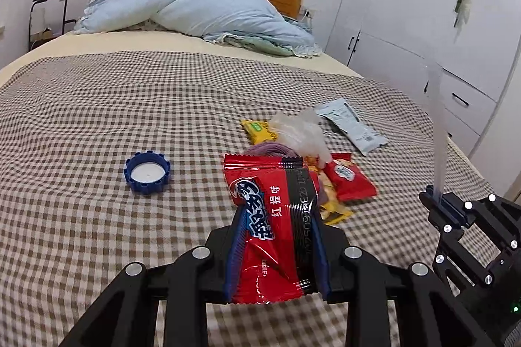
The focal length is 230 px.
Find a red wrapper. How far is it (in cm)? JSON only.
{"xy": [351, 186], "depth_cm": 28.9}
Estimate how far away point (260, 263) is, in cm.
10.1
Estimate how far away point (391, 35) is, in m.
1.319
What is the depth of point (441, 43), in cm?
95.6
